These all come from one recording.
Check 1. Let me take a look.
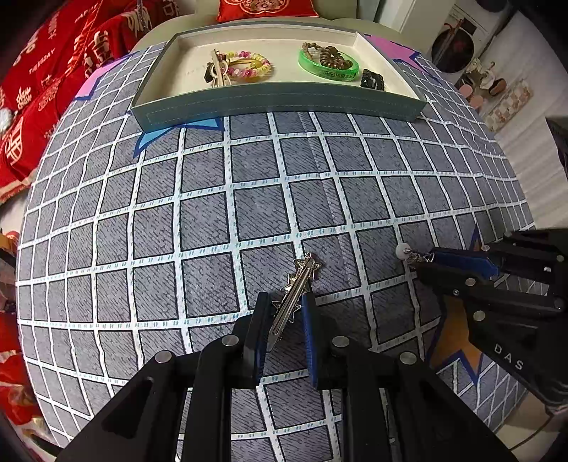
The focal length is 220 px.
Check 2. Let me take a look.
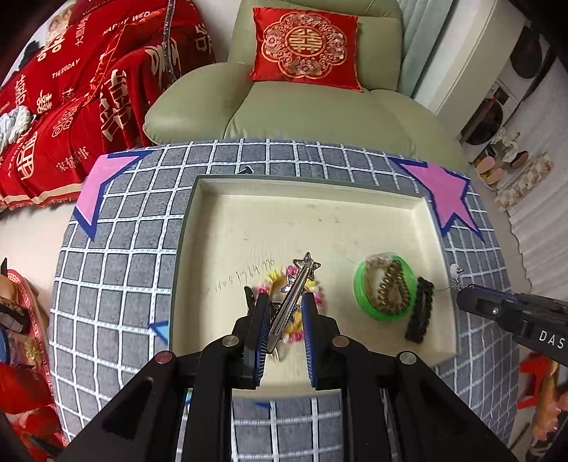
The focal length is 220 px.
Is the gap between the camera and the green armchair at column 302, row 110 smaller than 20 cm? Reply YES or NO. NO
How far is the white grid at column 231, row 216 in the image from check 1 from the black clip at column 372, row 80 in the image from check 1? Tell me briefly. approx 23.7 cm
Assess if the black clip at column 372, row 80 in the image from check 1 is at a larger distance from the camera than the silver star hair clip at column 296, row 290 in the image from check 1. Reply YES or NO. YES
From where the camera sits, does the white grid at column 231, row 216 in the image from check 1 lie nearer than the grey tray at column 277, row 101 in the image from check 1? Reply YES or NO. YES
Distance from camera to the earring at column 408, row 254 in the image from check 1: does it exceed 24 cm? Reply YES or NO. NO
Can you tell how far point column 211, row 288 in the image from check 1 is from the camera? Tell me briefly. I'd estimate 12.6 cm.
